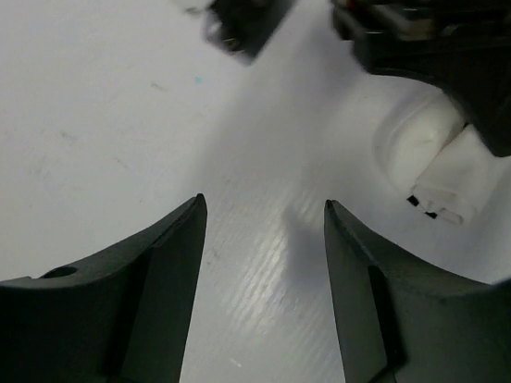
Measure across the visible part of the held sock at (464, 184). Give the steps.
Physical size ≈ 4.0 cm
Endpoints: (436, 156), (484, 204)
Size in pixels = sqrt((484 - 436)^2 + (204 - 156)^2) = 68 px
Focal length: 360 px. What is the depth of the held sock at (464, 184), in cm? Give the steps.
Depth = focal length * physical size / size in pixels = 360 * 4.0 / 68 = 21.2 cm
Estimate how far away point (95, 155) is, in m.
0.282
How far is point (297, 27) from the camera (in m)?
0.262
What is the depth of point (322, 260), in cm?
23.2
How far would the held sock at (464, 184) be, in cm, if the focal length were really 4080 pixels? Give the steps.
Depth = focal length * physical size / size in pixels = 4080 * 4.0 / 68 = 240.0 cm
